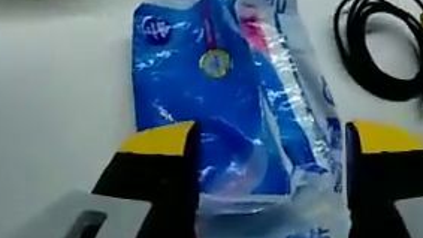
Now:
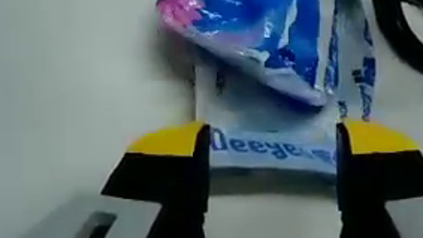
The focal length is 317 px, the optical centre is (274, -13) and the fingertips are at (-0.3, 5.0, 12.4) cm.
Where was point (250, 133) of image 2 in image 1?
out of view
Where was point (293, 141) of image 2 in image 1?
[265, 237]
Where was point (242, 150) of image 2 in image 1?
out of view
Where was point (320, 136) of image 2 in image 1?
[295, 221]
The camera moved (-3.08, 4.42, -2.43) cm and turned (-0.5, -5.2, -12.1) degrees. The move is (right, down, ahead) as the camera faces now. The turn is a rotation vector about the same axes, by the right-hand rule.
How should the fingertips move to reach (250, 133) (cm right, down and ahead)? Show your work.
Match in image 1: out of view, so can't triangulate
Depth by eye ~ 14.7 cm
Right of the camera ~ -1.2 cm
Down from the camera ~ 7.3 cm
From the fingertips = (right, down, depth) - fingertips = (-1.2, 7.3, 14.7) - (-0.3, 5.0, 12.4) = (-0.9, 2.3, 2.3) cm
Between the fingers? no
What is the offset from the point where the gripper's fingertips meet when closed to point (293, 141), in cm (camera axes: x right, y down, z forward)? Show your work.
Match in image 1: (265, 237)
Lens distortion: too large to triangulate
Depth by eye ~ 15.6 cm
Right of the camera ~ 1.0 cm
Down from the camera ~ 8.3 cm
From the fingertips = (right, down, depth) - fingertips = (1.0, 8.3, 15.6) - (-0.3, 5.0, 12.4) = (1.3, 3.3, 3.2) cm
Between the fingers? no
